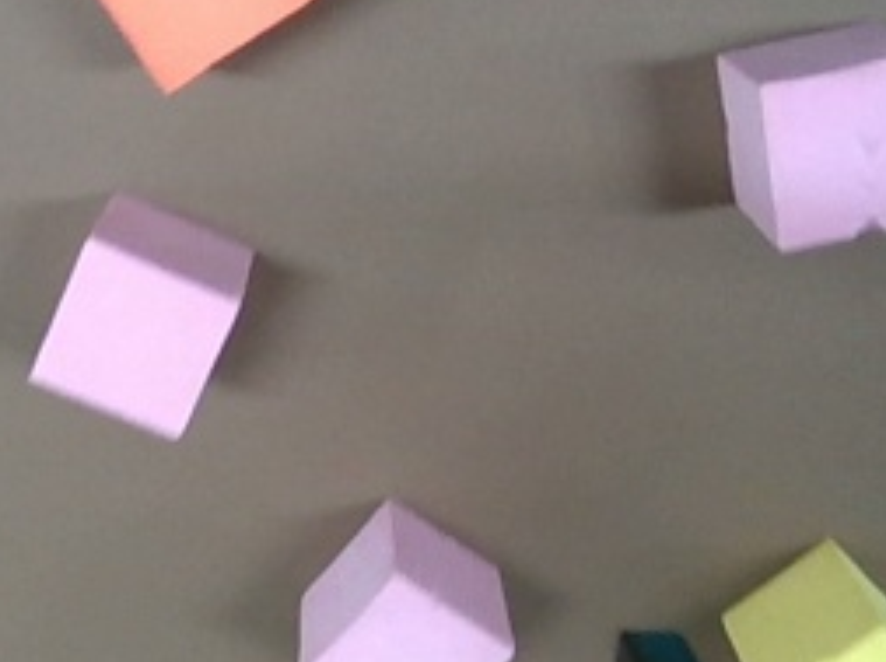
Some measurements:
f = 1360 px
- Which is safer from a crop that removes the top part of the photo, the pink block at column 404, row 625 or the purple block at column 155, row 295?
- the pink block
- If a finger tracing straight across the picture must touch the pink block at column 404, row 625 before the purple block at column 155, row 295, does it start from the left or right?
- right
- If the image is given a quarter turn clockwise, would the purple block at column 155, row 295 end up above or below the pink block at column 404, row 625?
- above
